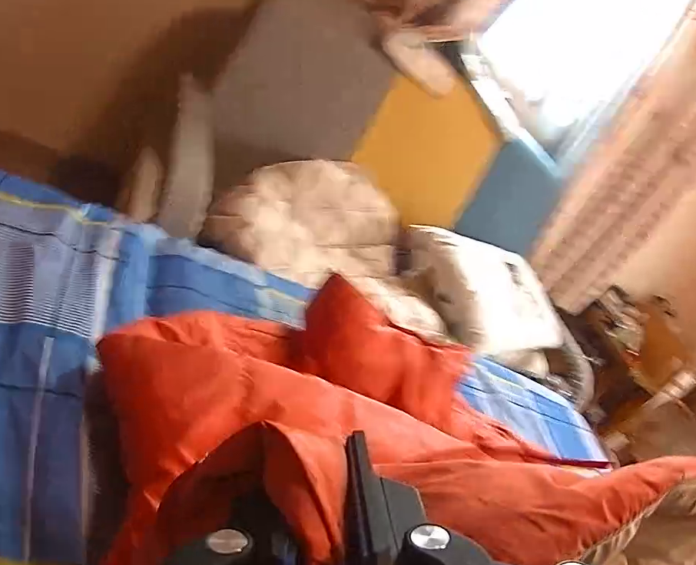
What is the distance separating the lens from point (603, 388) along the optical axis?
186.7 centimetres

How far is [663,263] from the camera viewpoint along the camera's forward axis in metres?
2.21

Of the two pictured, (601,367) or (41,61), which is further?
(601,367)

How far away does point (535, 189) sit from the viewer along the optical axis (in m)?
1.47

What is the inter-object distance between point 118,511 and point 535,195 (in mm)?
1524

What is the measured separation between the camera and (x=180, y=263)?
44.8cm

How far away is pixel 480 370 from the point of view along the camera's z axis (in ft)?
2.29

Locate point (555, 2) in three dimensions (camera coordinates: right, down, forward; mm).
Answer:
(740, -1005, 1356)

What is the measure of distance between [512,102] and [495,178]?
0.43 meters

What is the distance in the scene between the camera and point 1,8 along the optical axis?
94.6cm

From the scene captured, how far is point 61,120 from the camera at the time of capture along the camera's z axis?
1209 millimetres

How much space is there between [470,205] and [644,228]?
37.63 inches

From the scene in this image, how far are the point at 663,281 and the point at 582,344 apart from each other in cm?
79.3

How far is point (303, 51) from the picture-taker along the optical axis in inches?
39.92

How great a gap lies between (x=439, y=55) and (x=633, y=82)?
76.4 cm

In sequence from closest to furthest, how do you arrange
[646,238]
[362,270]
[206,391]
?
[206,391], [362,270], [646,238]

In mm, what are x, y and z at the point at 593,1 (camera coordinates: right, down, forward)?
(902, -1046, 1343)

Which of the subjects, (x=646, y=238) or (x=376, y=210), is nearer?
(x=376, y=210)

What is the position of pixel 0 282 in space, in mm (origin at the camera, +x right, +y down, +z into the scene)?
(-253, -7, 281)

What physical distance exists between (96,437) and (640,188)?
6.358 ft

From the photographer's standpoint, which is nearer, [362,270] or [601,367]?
[362,270]

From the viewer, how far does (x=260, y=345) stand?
370 millimetres

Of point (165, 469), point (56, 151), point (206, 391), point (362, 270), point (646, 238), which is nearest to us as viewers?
point (165, 469)
